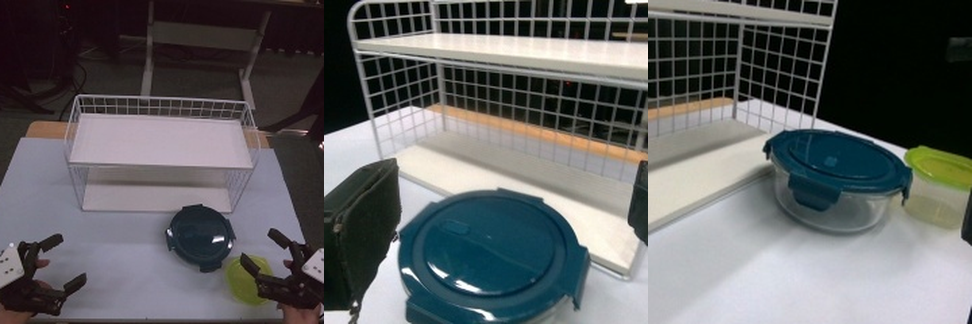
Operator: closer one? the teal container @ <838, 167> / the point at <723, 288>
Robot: the point at <723, 288>
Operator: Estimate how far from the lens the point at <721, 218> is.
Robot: 13.4 inches
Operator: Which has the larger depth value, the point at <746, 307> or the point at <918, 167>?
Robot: the point at <918, 167>
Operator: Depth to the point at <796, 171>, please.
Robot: 12.7 inches
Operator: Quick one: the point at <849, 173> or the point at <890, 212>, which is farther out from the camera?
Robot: the point at <890, 212>
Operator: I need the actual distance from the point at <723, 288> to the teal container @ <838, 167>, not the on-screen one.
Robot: 6.5 inches
